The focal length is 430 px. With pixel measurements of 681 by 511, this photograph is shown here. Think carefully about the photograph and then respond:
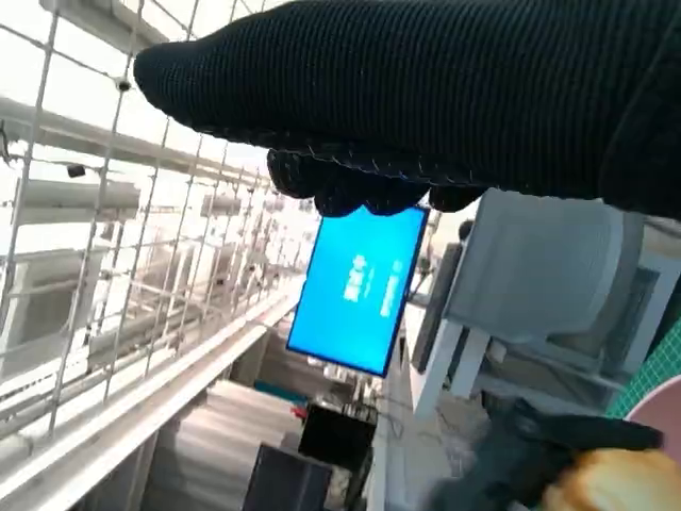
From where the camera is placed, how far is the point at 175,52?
7.4 centimetres

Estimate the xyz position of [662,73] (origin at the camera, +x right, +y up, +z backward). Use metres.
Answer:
(0.037, 0.021, -0.049)

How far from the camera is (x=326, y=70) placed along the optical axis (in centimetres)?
6.2

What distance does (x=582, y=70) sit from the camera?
0.173ft

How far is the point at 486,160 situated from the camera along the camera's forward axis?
0.198 ft

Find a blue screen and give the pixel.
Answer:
(356, 294)

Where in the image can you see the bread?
(611, 484)

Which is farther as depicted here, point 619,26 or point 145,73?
point 145,73

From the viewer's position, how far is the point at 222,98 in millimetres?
70

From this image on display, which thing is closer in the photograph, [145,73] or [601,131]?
[601,131]

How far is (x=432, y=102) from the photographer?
0.059 m

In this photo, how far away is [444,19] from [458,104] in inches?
0.46

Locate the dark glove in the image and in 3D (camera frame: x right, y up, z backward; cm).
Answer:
[448,96], at (1.5, 2.2, -5.8)

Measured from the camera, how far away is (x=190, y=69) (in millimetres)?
71

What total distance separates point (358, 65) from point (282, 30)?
0.014 m

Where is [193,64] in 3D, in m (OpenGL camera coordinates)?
(-0.025, 0.032, -0.071)

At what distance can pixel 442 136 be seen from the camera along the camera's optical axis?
0.061 metres

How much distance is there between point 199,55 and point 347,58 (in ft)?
0.089
